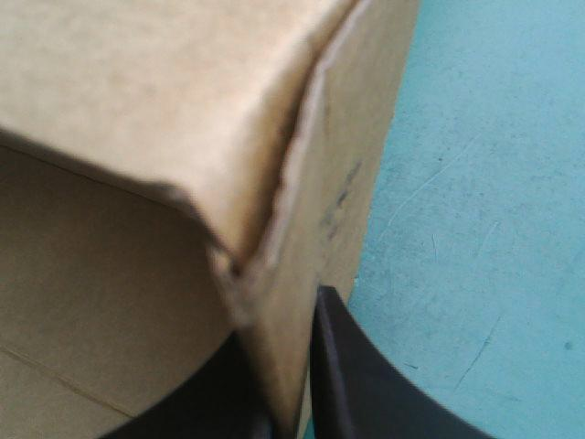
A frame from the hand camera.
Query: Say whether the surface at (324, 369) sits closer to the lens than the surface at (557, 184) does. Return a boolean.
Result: true
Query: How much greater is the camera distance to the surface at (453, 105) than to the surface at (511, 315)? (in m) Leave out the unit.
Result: 0.065
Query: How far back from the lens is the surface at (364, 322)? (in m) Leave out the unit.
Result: 0.229
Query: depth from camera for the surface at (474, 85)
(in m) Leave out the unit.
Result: 0.297
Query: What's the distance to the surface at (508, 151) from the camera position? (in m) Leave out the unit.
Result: 0.271
